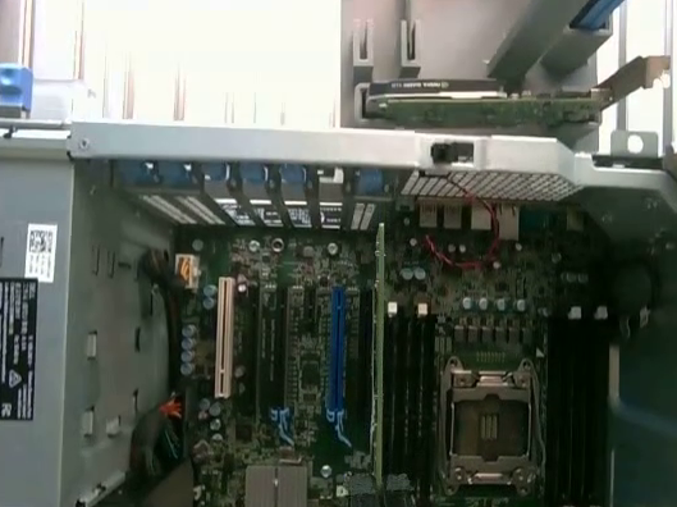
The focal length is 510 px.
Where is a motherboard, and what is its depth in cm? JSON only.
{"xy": [428, 348], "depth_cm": 37.6}
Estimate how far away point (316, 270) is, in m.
0.377
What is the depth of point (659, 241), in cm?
31.8
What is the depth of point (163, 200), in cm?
28.9
